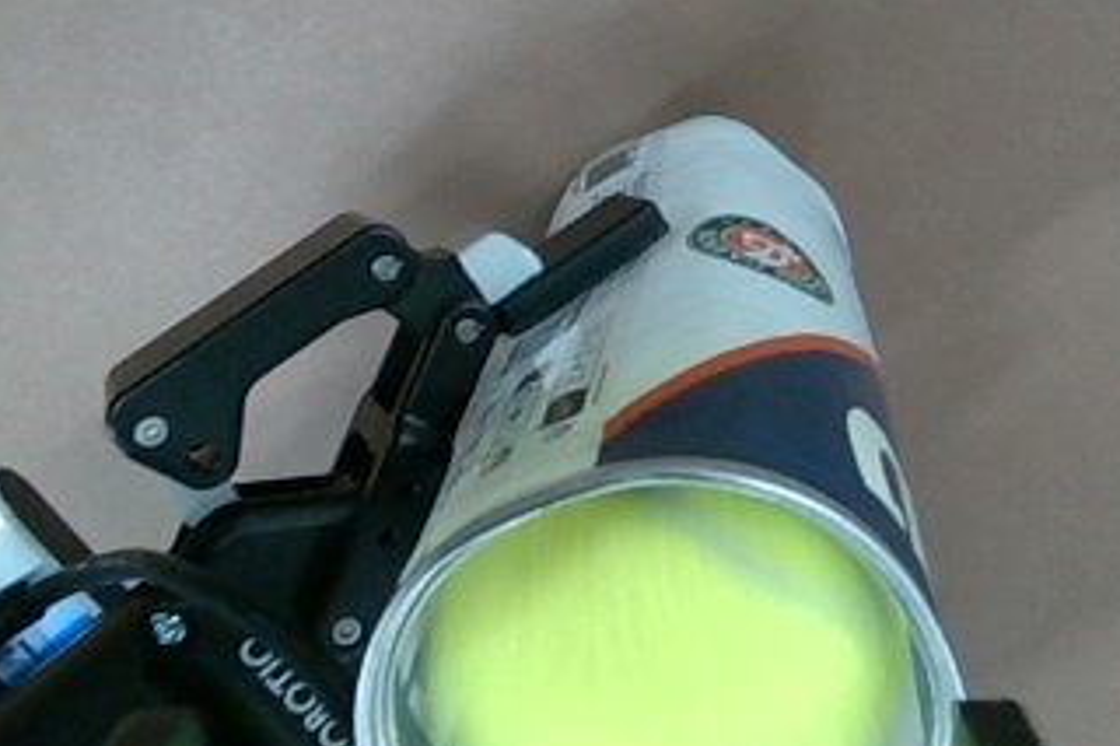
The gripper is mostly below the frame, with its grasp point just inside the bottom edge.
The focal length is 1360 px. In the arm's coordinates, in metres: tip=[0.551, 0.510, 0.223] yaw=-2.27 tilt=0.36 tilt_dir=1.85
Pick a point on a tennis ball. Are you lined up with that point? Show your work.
Tennis ball: at (666, 709)
Spot straight below the gripper: (627, 604)
Gap right in the image ≈ 0.006 m
Gap up in the image ≈ -0.016 m
Image right, in the arm's axes = (cos(yaw), sin(yaw)) = (cos(-2.27), sin(-2.27)) = (-0.644, -0.765)
Image up, in the arm's axes = (-sin(yaw), cos(yaw)) = (0.765, -0.644)
Move = gap right × image right + gap up × image up = 0.006 × (-0.644, -0.765) + (-0.016) × (0.765, -0.644) = (-0.016, 0.006) m
New position = tip + move = (0.551, 0.510) + (-0.016, 0.006) = (0.535, 0.516) m
Length of the move = √((-0.016)² + 0.006²) = 0.017 m
Lined up (within 0.02 m)? 0.017 < 0.02, so yes
